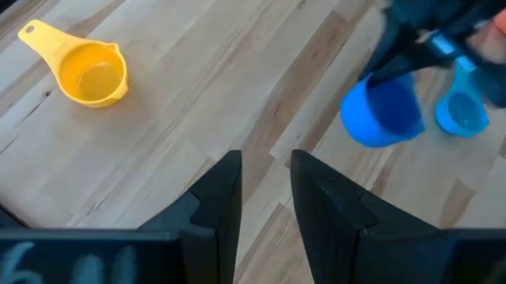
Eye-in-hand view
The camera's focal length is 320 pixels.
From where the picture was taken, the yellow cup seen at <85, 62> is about thirty-seven centimetres away.
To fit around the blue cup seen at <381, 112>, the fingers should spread eight centimetres.
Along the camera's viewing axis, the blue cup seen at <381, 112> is thirty-three centimetres out.
